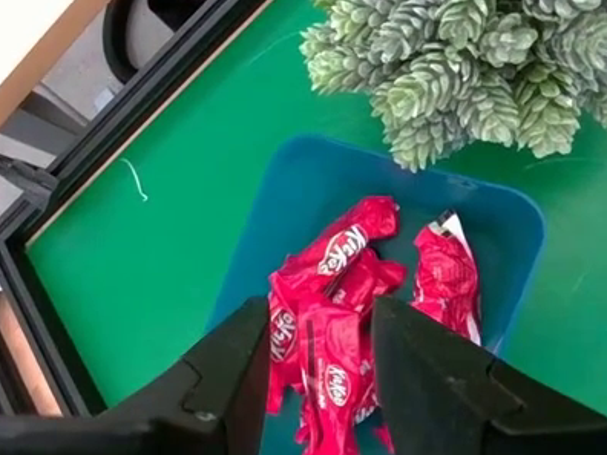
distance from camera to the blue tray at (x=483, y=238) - 26.6 cm
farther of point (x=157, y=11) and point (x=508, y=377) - point (x=157, y=11)
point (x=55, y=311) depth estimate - 35.1 cm
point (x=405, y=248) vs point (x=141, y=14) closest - point (x=405, y=248)
